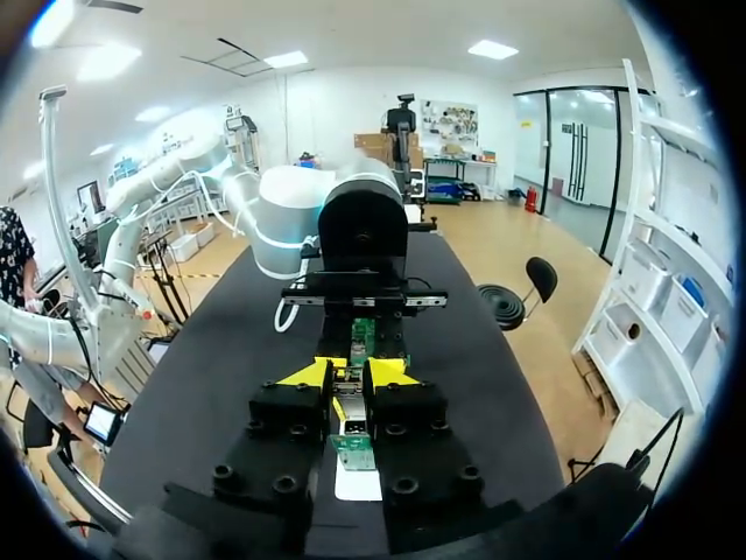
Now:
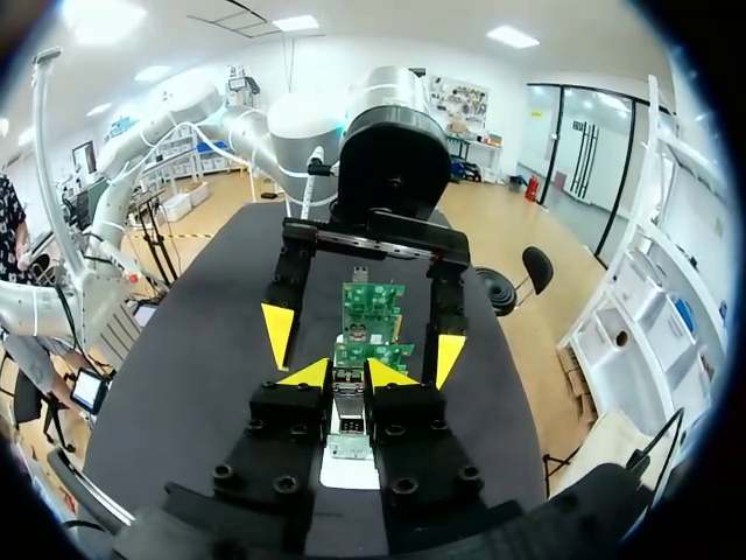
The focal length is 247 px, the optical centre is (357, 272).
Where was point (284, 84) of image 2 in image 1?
[280, 121]
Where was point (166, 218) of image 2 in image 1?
[174, 259]
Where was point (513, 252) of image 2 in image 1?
[517, 265]
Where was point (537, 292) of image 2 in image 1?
[544, 300]
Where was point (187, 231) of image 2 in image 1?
[195, 271]
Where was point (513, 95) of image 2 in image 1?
[501, 108]
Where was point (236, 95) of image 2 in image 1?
[234, 134]
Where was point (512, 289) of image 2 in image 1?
[519, 302]
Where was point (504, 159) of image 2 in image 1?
[500, 174]
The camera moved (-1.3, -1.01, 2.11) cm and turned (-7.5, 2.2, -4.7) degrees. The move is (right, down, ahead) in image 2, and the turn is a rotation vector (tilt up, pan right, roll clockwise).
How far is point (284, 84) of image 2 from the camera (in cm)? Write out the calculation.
Match in image 1: (280, 121)
Lens distortion: too large to triangulate
Depth ≈ 284.2 cm
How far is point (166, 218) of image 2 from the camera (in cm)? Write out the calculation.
Match in image 1: (174, 259)
Lens distortion: too large to triangulate
Depth ≈ 234.1 cm
